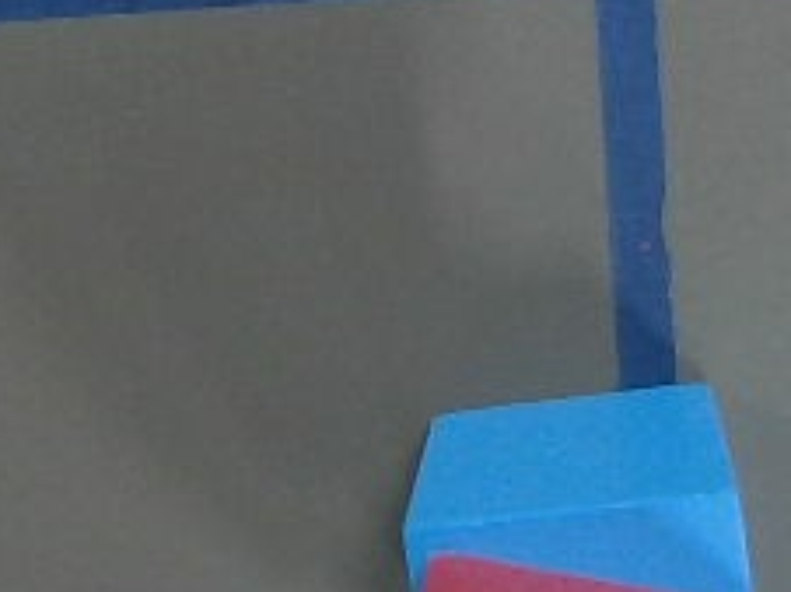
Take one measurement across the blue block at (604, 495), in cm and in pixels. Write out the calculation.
Physical size ≈ 4.9 cm
Opposite edges: (411, 495), (740, 495)
Apparent size = 740 − 411 = 329 px
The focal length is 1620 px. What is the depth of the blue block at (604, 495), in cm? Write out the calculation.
Distance = focal length × physical size ÷ apparent size = 1620 × 4.9 ÷ 329 = 24.1 cm
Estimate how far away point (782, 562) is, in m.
0.280
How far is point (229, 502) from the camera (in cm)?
28.2
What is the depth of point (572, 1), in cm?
26.8
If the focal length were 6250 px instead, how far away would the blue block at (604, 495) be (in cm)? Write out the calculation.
Distance = focal length × physical size ÷ apparent size = 6250 × 4.9 ÷ 329 = 93.1 cm
